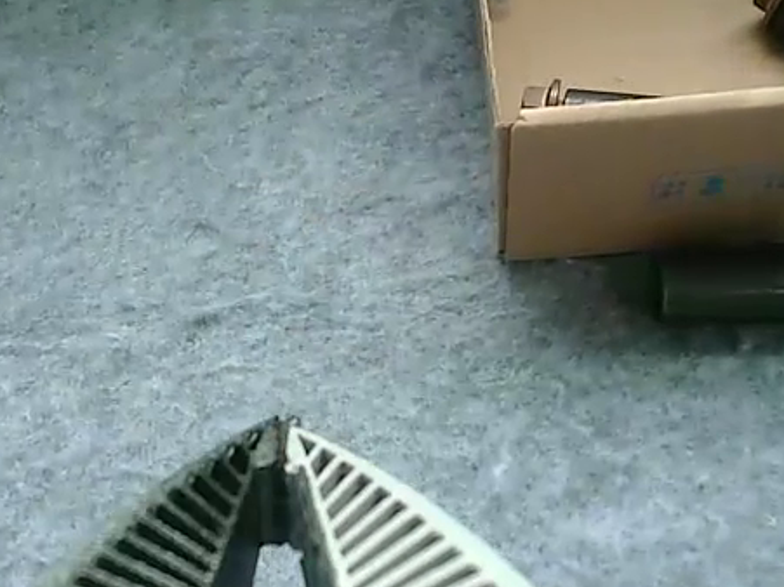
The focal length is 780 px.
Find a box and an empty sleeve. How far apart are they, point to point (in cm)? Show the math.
Box: at (677, 162), depth ≈ 17.6 cm
Empty sleeve: at (741, 287), depth ≈ 17.9 cm
Gap across the image ≈ 3.2 cm
Depth gap = 17.9 − 17.6 = 0.3 cm
Straight-line distance = √(gap across the image² + depth gap²) = √(3.2² + 0.3²) = 3.2 cm
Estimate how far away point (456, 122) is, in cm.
24.2
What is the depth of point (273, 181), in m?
0.24
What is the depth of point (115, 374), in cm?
21.7
